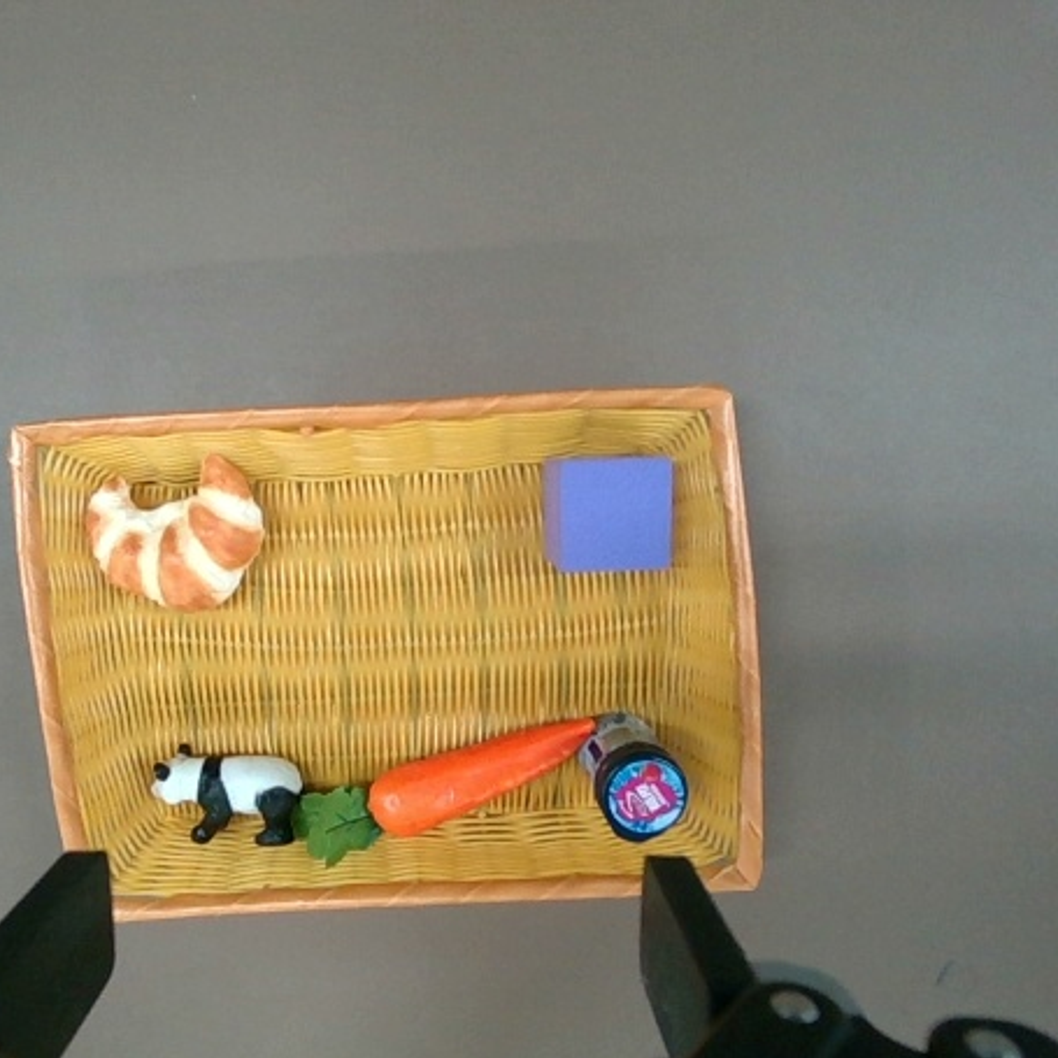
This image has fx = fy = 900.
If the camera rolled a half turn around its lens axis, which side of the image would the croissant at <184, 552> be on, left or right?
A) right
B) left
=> A)
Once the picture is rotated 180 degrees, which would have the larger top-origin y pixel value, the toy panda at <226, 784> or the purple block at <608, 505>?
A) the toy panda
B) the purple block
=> B)
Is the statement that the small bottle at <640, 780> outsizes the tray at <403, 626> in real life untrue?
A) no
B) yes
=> B)
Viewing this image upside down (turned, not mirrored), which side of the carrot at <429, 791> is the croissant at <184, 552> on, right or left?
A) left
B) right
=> B)
